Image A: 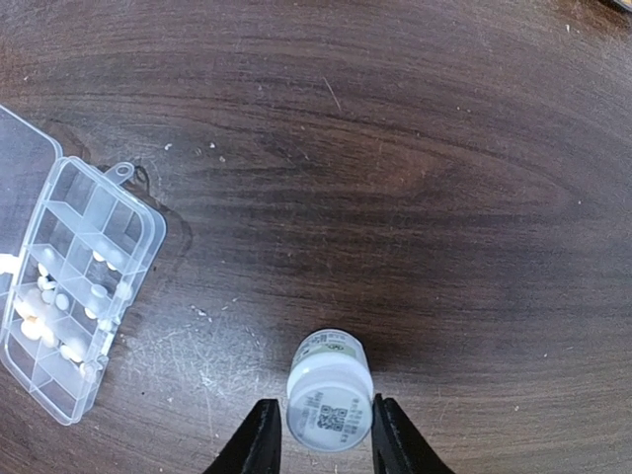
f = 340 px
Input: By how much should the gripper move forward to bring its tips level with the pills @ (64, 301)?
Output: 44mm.
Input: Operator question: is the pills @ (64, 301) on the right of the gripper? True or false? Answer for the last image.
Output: False
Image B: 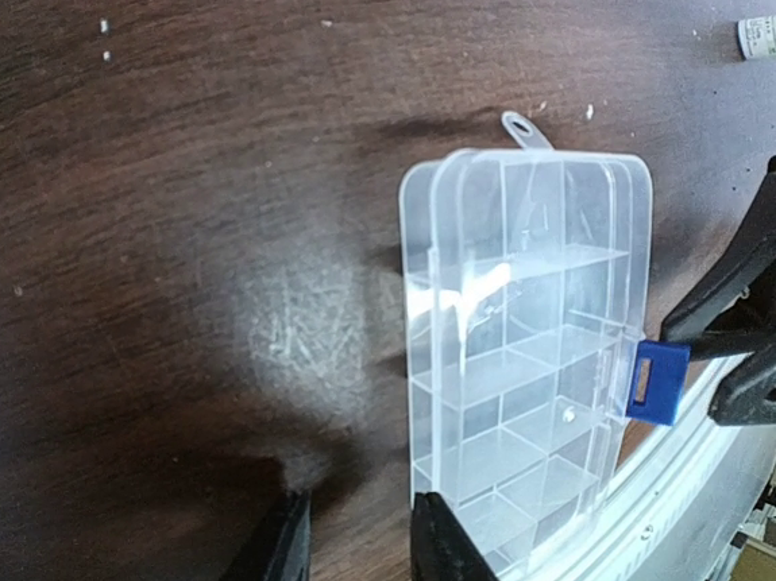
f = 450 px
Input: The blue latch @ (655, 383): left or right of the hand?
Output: right
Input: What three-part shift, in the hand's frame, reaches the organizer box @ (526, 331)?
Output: That's 42mm right, 29mm up and 31mm forward.
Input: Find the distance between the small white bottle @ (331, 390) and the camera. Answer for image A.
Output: Looks like 88mm.
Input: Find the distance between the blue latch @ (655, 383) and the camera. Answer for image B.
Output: I'd estimate 108mm.
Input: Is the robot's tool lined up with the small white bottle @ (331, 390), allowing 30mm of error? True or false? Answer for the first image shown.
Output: True
